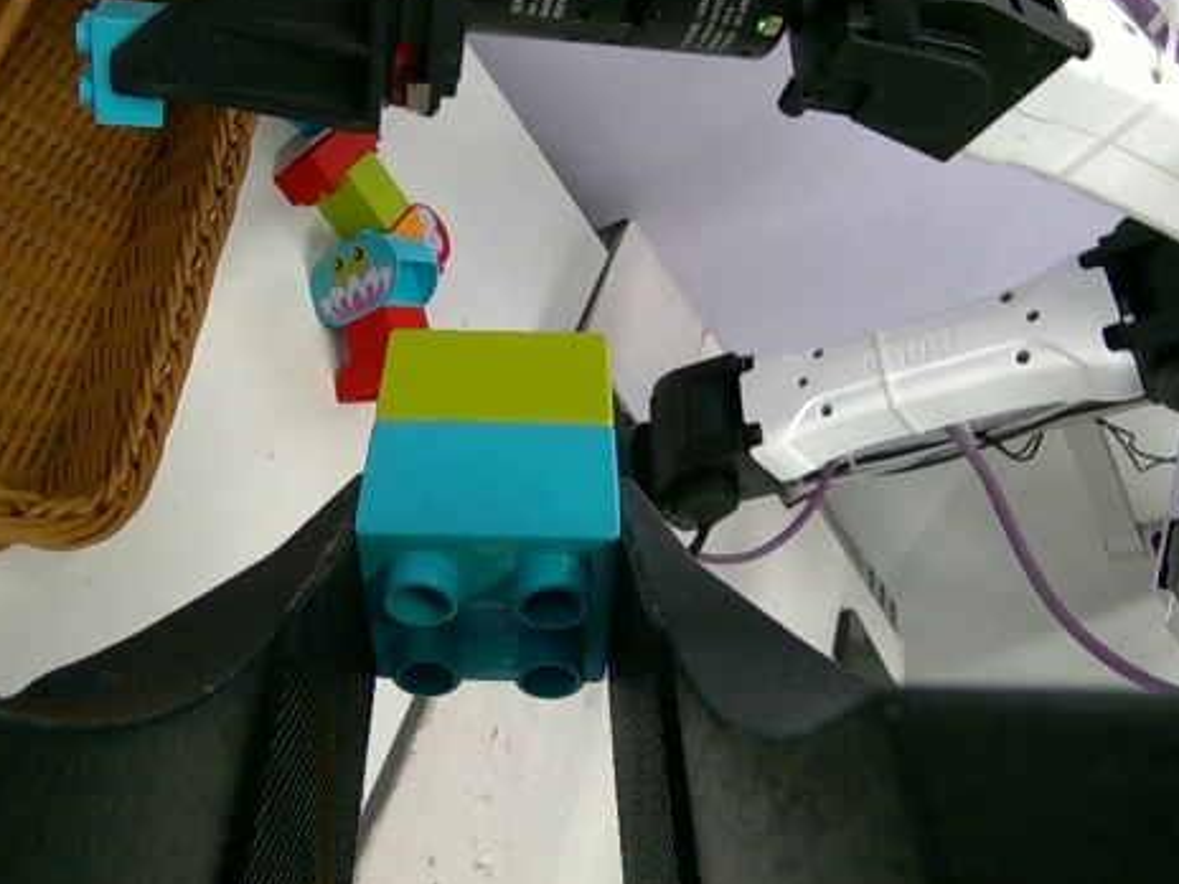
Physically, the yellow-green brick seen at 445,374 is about 1.2 in in length.
